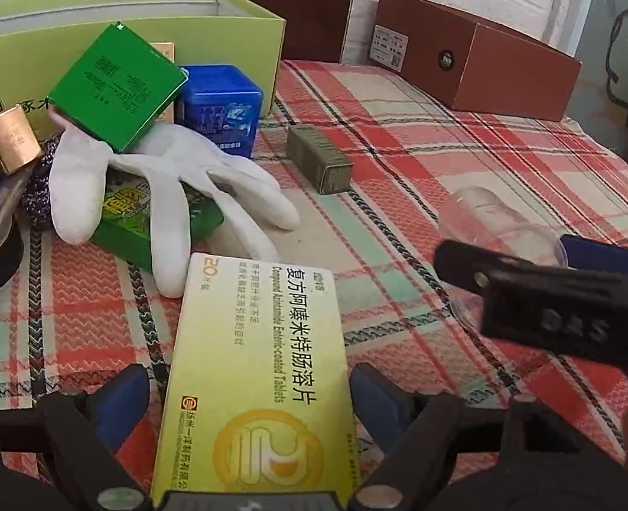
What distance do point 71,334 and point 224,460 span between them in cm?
9.5

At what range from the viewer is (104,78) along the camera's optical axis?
0.220 m

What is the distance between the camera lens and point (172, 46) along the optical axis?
10.13 inches

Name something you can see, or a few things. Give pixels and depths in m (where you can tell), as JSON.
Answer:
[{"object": "open lime-green box", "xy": [90, 23]}, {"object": "blue box", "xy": [220, 106], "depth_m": 0.267}, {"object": "green box", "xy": [114, 89], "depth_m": 0.223}, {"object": "yellow tablet box", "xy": [256, 378], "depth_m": 0.141}, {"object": "small olive box", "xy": [321, 157], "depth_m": 0.291}, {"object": "gold block", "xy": [13, 142], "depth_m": 0.179}]

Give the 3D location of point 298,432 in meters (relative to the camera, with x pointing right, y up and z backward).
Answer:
(-0.004, -0.055, -0.129)

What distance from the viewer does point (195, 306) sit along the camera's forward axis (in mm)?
160

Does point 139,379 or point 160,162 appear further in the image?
point 160,162

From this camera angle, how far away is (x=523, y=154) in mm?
461

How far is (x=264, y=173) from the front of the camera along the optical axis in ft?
0.862

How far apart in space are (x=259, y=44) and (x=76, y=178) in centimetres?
19.2

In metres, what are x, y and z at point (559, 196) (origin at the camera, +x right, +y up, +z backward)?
(0.259, 0.062, -0.405)

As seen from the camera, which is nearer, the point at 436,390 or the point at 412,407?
the point at 412,407

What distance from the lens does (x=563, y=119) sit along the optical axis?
2.104 feet

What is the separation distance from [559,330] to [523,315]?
1.5 centimetres

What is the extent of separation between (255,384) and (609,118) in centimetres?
129.6

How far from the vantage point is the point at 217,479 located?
0.112 metres

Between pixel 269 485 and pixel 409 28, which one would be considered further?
pixel 409 28

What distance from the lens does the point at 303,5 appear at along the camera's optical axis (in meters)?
0.484
